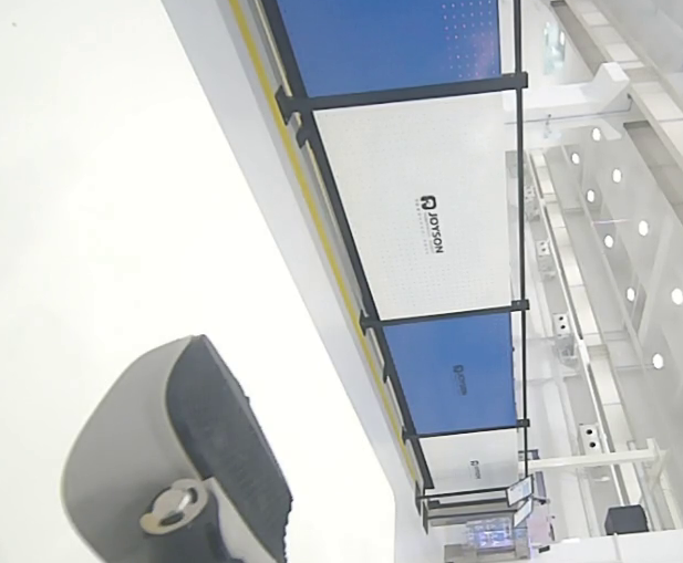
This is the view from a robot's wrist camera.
Prompt: So how far is the point at [161, 84] from the point at [96, 267] in m? Reply in plain English.
Response: The estimated distance from the point at [96, 267] to the point at [161, 84] is 0.17 m.

Prompt: So how far is the point at [633, 308] from the point at [680, 498] in m? Reply in plain English.
Response: The estimated distance from the point at [680, 498] to the point at [633, 308] is 2.59 m.

Prompt: So how far is the point at [589, 521] from the point at [529, 558] in m? Reply in plain English.
Response: The estimated distance from the point at [529, 558] to the point at [589, 521] is 1.47 m.

Prompt: Who's closer to the camera, the point at [96, 267] or the point at [680, 498]? Reply in plain English.
Response: Of the point at [96, 267] and the point at [680, 498], the one in front from the camera's view is the point at [96, 267].

Prompt: What distance separates the point at [161, 84] from the camera in m? Reply in plain English.
Response: The estimated depth of the point at [161, 84] from the camera is 0.43 m.

Prompt: What is the depth value of the point at [438, 346] in m? Reply in plain English.
Response: Measured from the camera, the point at [438, 346] is 3.03 m away.

